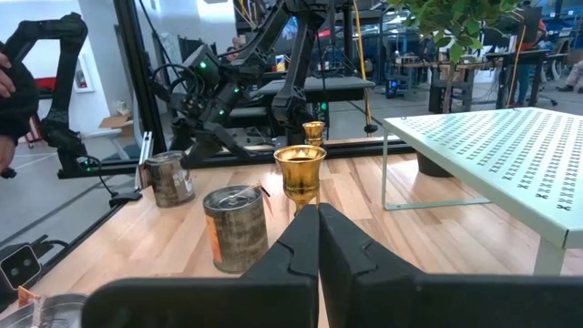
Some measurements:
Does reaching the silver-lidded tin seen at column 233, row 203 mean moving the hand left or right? Going by the photo, left.
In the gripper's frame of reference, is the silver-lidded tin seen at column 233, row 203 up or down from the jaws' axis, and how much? Move 109 mm down.
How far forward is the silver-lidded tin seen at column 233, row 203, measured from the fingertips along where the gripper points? 217 mm ahead.
